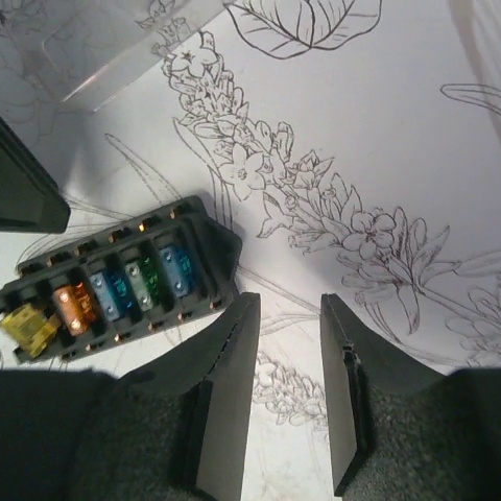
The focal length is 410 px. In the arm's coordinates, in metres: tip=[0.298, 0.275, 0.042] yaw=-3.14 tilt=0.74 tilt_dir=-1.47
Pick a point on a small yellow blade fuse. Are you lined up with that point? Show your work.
Small yellow blade fuse: at (26, 324)
Spot straight below the gripper: (290, 280)
Offset right in the picture ≈ -0.101 m
Offset up in the picture ≈ -0.012 m
Picture right, in the arm's axes = (cos(yaw), sin(yaw)) = (cos(-3.14), sin(-3.14)) = (-1.000, -0.002)
Picture up, in the arm's axes = (-sin(yaw), cos(yaw)) = (0.002, -1.000)
Move = offset right × picture right + offset up × picture up = -0.101 × (-1.000, -0.002) + (-0.012) × (0.002, -1.000) = (0.101, 0.012) m
Target = tip + move = (0.298, 0.275) + (0.101, 0.012) = (0.399, 0.287) m
Length of the move = √(0.101² + 0.012²) = 0.102 m
Lined up (within 0.02 m)? 0.102 ≥ 0.02, so no
